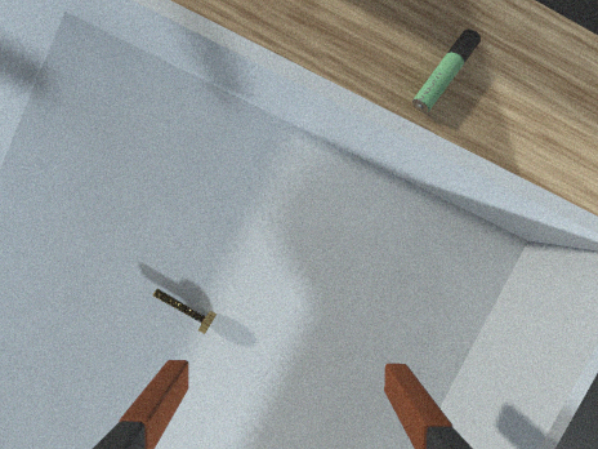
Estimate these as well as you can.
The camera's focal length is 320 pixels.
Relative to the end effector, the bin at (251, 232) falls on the left.
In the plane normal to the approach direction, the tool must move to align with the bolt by 53 mm left and 7 mm up.
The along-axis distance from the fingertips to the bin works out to 62 mm.
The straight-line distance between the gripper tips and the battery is 164 mm.
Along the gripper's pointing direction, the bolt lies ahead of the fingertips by 55 mm.
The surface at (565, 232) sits 136 mm from the camera.
